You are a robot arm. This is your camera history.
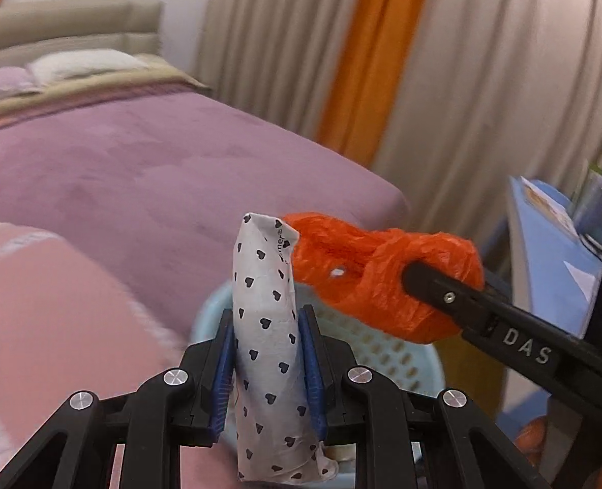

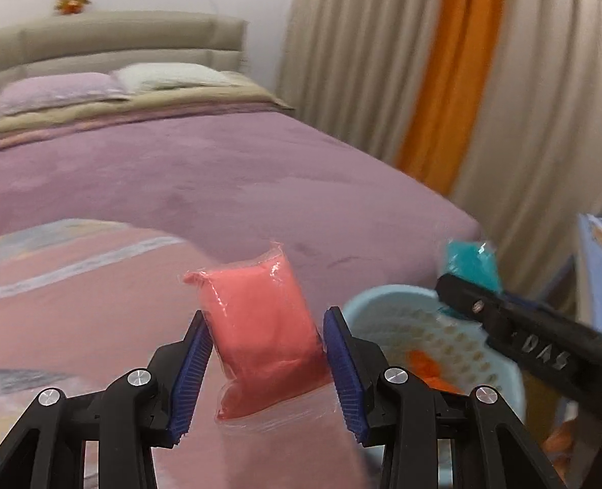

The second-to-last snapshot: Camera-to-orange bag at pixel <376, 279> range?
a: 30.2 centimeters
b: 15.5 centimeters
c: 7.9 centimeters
b
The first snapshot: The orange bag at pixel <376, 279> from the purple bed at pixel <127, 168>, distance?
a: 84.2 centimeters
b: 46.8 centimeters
a
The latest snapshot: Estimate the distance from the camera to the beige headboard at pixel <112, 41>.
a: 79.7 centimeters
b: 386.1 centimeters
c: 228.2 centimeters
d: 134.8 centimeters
d
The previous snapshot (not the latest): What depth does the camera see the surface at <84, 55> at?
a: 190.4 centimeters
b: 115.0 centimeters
b
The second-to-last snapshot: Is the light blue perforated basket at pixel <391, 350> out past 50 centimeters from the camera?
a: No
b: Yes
a
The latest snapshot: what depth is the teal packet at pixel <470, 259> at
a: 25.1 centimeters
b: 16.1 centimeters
b
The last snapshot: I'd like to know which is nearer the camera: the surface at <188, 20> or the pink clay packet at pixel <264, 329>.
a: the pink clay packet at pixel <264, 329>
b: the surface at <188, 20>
a
